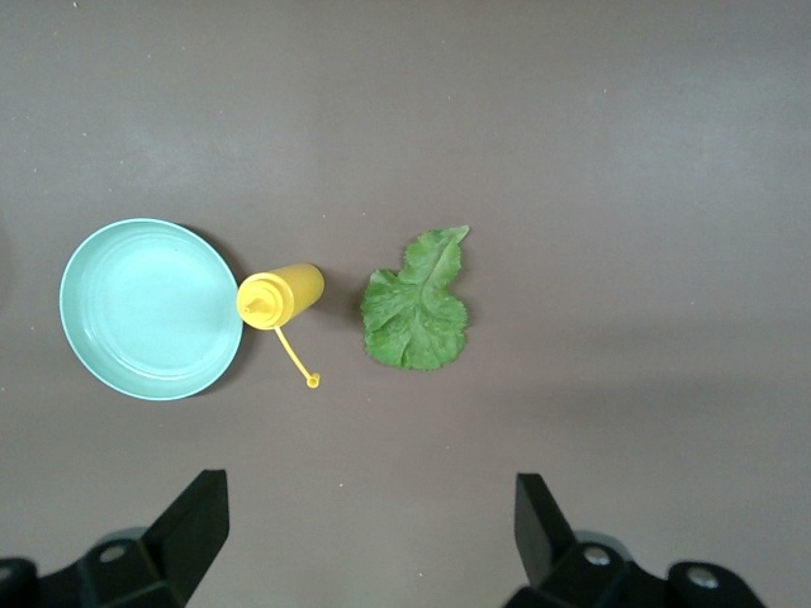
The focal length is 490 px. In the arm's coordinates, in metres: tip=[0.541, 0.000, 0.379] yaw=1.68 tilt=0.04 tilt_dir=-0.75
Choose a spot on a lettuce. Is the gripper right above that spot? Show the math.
Lettuce: pixel (417, 304)
Going straight down, the gripper lands at: (405, 312)
Error right in the picture ≈ 0.013 m
Error up in the picture ≈ 0.009 m
Picture right, in the arm's axes = (cos(yaw), sin(yaw)) = (cos(1.68), sin(1.68)) = (-0.109, 0.994)
Picture up, in the arm's axes = (-sin(yaw), cos(yaw)) = (-0.994, -0.109)
Move = error right × picture right + error up × picture up = 0.013 × (-0.109, 0.994) + 0.009 × (-0.994, -0.109) = (-0.010, 0.012) m
New position = tip + move = (0.541, 0.000) + (-0.010, 0.012) = (0.531, 0.012) m
Distance to move = √((-0.010)² + 0.012²) = 0.016 m
Lined up (within 0.02 m)? 0.016 < 0.02, so yes
